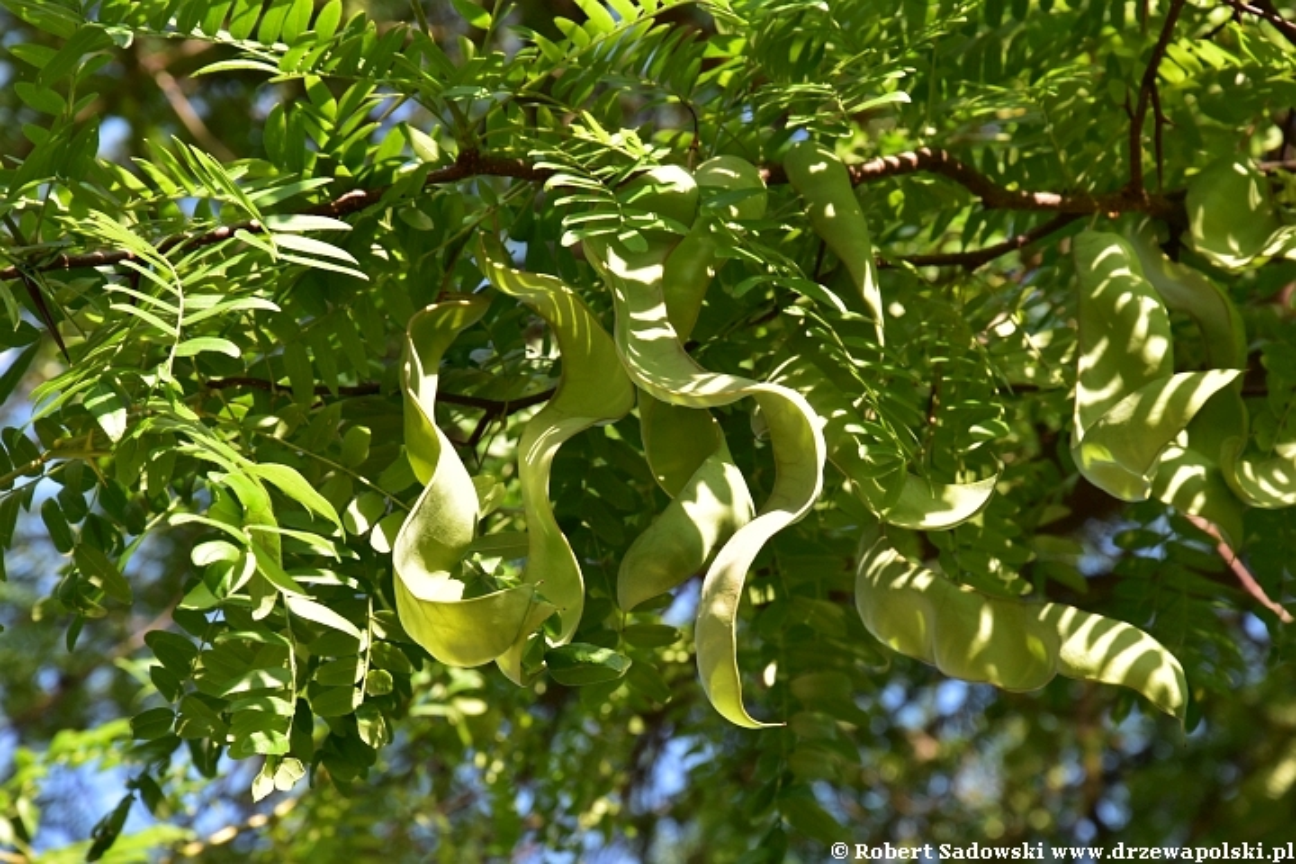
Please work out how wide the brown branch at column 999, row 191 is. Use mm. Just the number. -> 11
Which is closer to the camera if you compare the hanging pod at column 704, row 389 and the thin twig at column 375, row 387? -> hanging pod
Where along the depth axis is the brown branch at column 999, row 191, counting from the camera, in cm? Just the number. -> 118.8
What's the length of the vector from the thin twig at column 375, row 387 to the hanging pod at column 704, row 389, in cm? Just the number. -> 26.7
